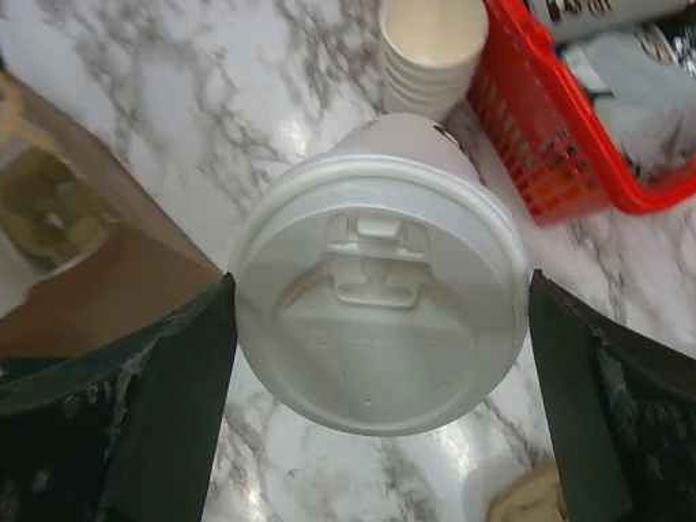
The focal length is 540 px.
With a depth crop keeping only points closer than some threshold, which of the lid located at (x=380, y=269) or the cup could be kept while the other is removed? -> The lid
Cropping slivers off the image's lower edge, which object is lost sooner, the cup or the lid? -> The lid
Considering only the cup and the lid, is the cup in the foreground or the background? -> The background
Going from the bottom of the image toward the top, which do you get to later: the lid or the cup? -> The cup
If the camera pans left, does the paper bag located at (x=63, y=194) leave the frame later or earlier than whatever is at the centre right now? -> Later
